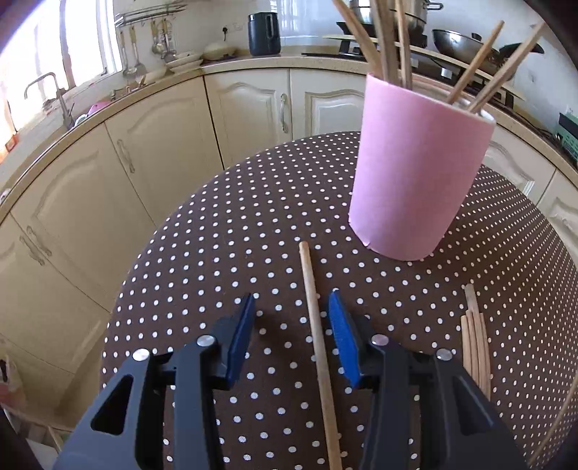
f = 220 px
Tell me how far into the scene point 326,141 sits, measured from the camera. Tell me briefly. The distance from the camera to point 326,141 is 26 cm.
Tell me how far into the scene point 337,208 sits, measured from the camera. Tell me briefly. The distance from the camera to point 337,208 is 18 cm.
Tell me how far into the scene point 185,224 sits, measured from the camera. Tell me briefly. The distance from the camera to point 185,224 is 18 cm.
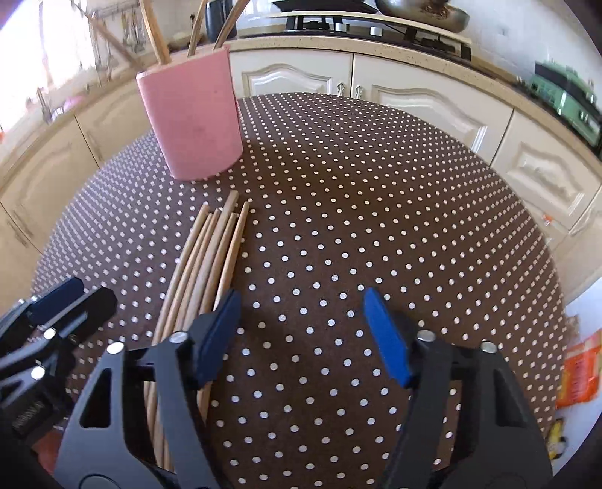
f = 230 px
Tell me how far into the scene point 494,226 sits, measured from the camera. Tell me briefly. The distance from the camera to point 494,226 is 16 cm.
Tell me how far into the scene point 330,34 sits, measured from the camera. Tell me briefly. The distance from the camera to point 330,34 is 46 cm.
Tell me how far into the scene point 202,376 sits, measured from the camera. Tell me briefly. The distance from the camera to point 202,376 is 6 cm.
